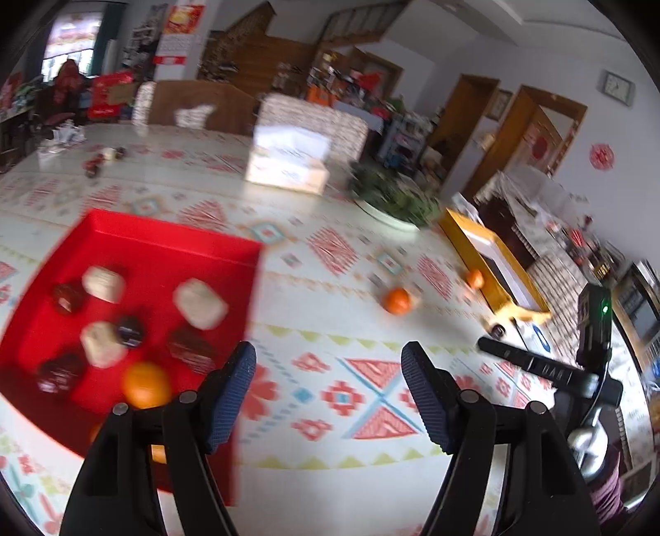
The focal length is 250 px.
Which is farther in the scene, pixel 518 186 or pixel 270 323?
pixel 518 186

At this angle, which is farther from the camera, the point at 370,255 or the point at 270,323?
the point at 370,255

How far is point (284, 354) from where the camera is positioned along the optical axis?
217mm

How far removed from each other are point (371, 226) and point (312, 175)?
0.458 feet

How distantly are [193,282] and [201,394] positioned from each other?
0.465ft

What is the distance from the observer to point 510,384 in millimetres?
283

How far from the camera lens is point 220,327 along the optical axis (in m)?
0.208

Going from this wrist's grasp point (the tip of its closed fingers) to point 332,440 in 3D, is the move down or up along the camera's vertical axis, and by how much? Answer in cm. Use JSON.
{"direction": "down", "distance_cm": 9.5}

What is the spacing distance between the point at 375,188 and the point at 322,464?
46.1cm

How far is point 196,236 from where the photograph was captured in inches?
9.45

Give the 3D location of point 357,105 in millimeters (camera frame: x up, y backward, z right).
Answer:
(1985, -2426, 323)

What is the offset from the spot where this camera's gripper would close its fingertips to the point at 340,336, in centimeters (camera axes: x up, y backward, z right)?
(-2.5, -12.2, 1.2)

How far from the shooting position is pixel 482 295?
0.428 meters

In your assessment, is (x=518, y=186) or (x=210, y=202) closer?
(x=210, y=202)

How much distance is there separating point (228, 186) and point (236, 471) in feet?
1.305

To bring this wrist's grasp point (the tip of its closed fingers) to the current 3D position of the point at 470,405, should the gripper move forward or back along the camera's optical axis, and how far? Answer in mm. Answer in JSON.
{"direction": "back", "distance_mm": 65}

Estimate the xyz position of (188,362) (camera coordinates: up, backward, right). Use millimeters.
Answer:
(-62, -158, -103)

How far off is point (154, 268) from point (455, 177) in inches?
134.25

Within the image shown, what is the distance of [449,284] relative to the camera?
0.406m

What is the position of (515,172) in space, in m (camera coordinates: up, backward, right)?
(0.808, -1.440, 1.431)

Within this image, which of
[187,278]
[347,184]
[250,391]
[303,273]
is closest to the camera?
[250,391]

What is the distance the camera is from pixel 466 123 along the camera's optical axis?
2.684 meters

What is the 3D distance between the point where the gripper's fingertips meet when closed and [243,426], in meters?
0.103

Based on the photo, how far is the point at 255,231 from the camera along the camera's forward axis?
324 mm

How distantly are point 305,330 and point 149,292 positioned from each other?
0.160m

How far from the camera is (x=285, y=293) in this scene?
268 mm

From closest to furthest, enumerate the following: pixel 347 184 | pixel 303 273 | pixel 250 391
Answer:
pixel 250 391
pixel 303 273
pixel 347 184
